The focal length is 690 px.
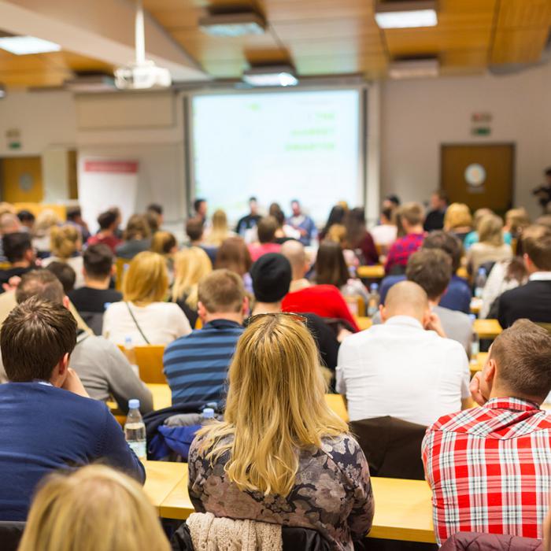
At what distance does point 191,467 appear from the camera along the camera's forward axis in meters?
1.98

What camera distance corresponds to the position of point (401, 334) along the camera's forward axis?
2.98 m

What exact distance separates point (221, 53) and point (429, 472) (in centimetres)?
904

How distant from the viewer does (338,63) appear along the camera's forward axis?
11.0m

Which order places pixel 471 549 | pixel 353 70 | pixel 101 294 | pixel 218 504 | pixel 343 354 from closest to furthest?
pixel 471 549
pixel 218 504
pixel 343 354
pixel 101 294
pixel 353 70

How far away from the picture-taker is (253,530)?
6.07ft

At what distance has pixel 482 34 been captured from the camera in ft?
29.6

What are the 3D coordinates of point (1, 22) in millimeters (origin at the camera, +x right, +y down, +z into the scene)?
(-2681, -2481, 6805)

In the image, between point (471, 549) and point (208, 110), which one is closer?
point (471, 549)

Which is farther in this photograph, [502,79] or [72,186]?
[72,186]

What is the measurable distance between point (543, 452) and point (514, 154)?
11.7m

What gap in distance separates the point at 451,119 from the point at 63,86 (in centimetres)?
698

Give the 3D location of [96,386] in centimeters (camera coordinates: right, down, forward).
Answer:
(-80, 49, 308)

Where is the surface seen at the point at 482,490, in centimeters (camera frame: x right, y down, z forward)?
(59, 62, 199)

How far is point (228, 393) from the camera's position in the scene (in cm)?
203

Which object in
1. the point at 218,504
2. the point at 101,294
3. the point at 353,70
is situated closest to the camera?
the point at 218,504

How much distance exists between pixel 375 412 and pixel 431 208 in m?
9.87

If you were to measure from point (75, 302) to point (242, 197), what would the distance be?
27.9ft

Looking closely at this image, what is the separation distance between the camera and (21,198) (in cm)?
1534

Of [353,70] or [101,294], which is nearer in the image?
[101,294]

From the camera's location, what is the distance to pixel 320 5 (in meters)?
7.91

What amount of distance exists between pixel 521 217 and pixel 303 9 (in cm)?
347

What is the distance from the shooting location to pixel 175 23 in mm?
8664
